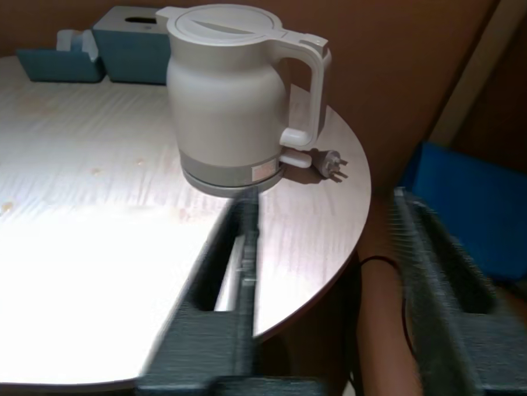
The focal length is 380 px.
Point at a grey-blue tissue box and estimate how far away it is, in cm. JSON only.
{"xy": [50, 65], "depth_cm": 62.1}
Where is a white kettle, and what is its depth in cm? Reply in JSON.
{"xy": [232, 42], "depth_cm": 34.2}
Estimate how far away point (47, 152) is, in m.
0.517
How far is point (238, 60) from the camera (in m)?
0.351
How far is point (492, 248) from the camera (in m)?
0.747
